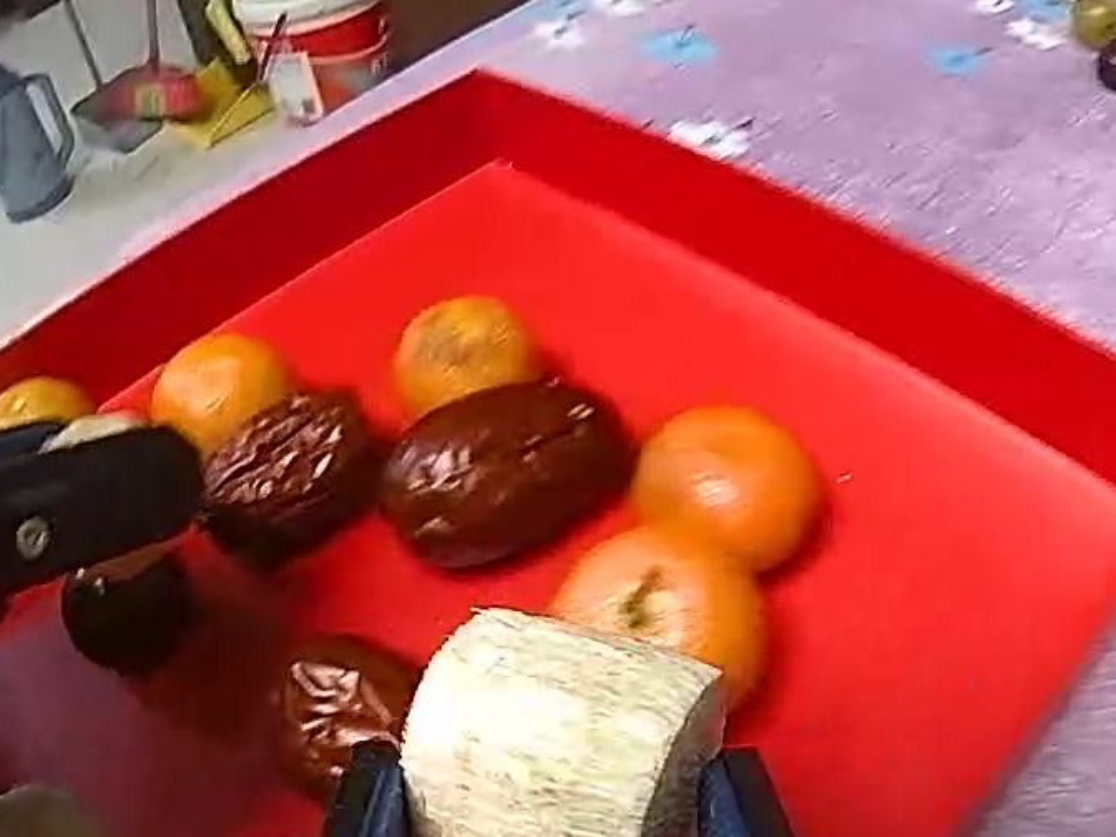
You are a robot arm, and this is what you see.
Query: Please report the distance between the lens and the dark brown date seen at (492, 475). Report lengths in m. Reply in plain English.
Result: Roughly 0.195 metres from the viewpoint.
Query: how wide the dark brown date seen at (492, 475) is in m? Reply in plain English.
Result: Approximately 0.033 metres.
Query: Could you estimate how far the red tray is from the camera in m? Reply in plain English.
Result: It's roughly 0.205 metres from the lens.
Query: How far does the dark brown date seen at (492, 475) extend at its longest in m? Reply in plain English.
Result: About 0.050 metres.
